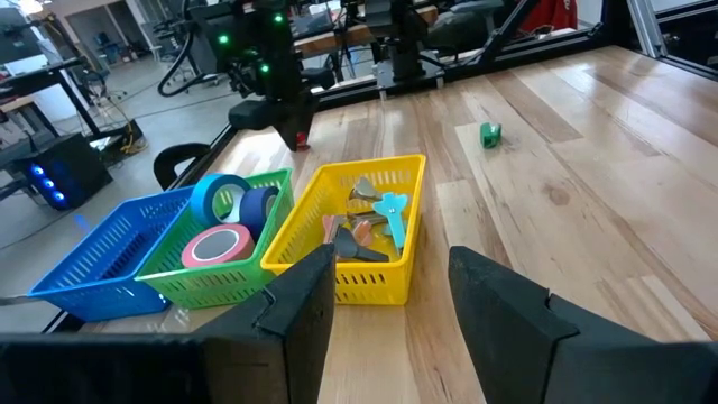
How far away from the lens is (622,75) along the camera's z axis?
1.757ft

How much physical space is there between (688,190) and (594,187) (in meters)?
0.069

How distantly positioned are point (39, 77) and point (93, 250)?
4.241 m

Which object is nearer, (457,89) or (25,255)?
(457,89)

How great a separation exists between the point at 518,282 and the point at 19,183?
4283 mm

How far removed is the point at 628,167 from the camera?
35.5 cm

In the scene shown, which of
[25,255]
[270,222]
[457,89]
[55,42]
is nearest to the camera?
[270,222]

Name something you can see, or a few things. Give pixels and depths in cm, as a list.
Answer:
- cyan staple remover [392,213]: 33.8 cm

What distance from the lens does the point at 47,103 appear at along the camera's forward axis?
11.445ft

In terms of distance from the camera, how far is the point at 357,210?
39.7cm

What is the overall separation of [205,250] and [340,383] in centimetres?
16.9

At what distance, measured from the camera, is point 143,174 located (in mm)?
3326

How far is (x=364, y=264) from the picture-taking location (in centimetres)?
26.0

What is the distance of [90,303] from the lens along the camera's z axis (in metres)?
0.326

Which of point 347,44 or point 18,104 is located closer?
point 347,44

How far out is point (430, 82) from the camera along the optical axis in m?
0.689

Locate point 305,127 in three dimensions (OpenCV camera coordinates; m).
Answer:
(-0.089, -0.122, 0.574)

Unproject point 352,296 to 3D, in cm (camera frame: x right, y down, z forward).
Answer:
(-0.7, 7.2, 28.6)
